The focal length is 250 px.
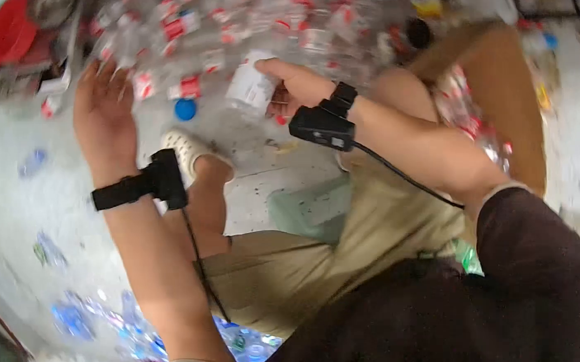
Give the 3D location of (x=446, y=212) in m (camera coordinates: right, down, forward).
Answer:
(0.259, 0.059, 0.364)

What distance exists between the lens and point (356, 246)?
0.385 m

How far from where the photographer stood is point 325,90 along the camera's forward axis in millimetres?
280

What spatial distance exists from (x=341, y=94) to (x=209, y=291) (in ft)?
0.996

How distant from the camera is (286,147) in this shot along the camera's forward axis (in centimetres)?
74.6

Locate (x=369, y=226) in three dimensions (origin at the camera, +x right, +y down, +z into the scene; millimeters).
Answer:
(123, 74, 382)

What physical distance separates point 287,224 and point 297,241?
1.175ft

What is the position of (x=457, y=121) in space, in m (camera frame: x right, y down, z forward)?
(0.514, -0.174, 0.636)

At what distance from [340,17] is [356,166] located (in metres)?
0.397

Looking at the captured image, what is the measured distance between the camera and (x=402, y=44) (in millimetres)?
603

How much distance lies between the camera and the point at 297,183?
0.800 meters

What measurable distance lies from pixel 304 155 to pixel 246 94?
1.577 feet

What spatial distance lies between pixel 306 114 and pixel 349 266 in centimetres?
25.0

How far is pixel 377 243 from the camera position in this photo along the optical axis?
373 mm

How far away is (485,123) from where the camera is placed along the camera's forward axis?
2.113 ft

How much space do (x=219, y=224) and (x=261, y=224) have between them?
1.114 ft

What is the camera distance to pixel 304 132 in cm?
27.0

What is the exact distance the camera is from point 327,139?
0.857 feet
